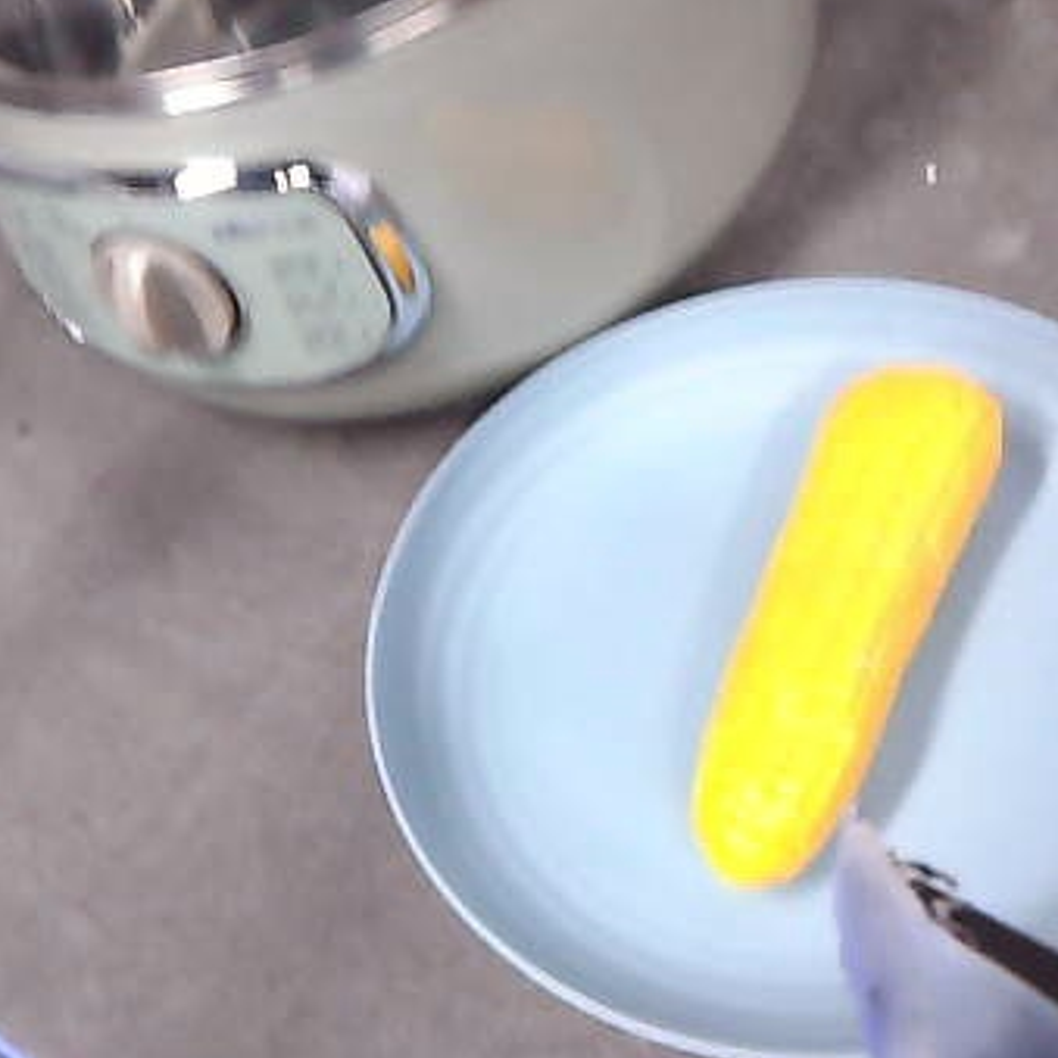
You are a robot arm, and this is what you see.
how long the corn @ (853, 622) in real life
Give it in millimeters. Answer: I make the corn @ (853, 622) about 129 mm.
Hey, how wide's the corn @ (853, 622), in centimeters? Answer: 3.6 cm wide.
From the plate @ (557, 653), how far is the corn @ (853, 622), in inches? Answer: Roughly 3.2 in in a straight line.
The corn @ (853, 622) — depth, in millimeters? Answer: The depth is 303 mm.
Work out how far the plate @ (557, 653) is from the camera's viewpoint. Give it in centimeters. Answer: Its depth is about 36.1 cm.
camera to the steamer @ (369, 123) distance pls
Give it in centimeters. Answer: 31.1 cm.
